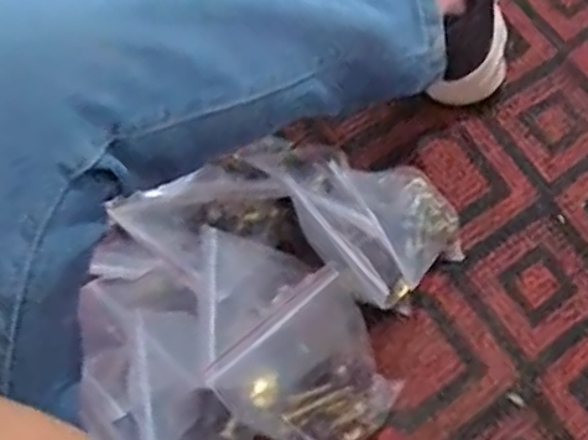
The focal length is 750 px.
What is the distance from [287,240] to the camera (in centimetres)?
59.2

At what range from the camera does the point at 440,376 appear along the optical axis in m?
0.564

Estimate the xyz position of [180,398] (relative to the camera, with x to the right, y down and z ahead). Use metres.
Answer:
(-0.069, 0.114, 0.526)

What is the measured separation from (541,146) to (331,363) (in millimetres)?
255

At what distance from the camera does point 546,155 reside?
2.028 ft

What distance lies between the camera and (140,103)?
0.415 meters

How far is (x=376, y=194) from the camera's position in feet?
1.895

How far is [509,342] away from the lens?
56.2 cm

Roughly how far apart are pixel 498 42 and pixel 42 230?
393 mm

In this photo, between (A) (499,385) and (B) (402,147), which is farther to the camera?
(B) (402,147)

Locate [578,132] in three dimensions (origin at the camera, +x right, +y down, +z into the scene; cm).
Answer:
(24.7, -7.5, 62.0)

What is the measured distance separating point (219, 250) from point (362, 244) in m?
0.104

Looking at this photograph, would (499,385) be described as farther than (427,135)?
No

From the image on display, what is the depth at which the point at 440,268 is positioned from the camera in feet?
1.940

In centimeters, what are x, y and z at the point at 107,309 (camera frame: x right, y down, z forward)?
(-12.1, 5.9, 55.1)

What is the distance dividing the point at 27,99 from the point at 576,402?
1.346 ft

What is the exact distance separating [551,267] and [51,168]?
37.3 cm

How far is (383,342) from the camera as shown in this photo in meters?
0.579

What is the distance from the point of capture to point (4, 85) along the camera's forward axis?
384 millimetres

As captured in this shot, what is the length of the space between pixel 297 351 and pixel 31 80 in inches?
9.88
